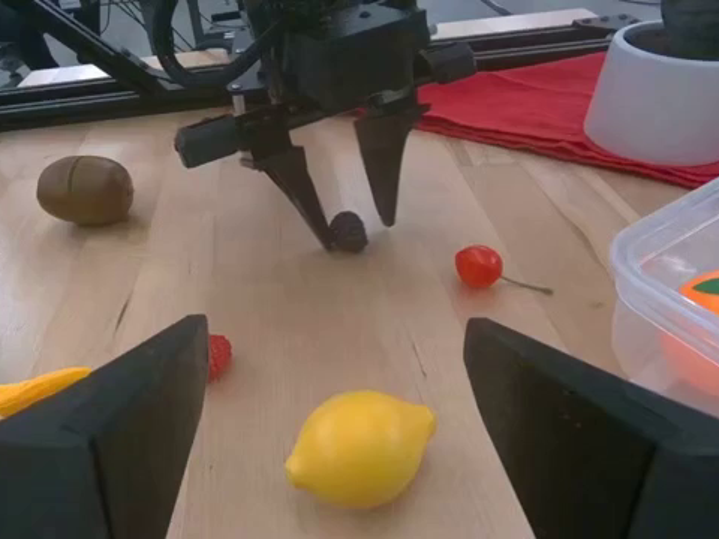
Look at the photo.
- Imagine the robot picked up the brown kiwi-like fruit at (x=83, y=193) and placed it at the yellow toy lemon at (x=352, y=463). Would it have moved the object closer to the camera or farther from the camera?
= closer
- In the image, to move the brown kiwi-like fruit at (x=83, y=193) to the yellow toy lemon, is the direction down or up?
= down
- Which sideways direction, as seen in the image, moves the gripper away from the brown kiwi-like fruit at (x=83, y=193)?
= right
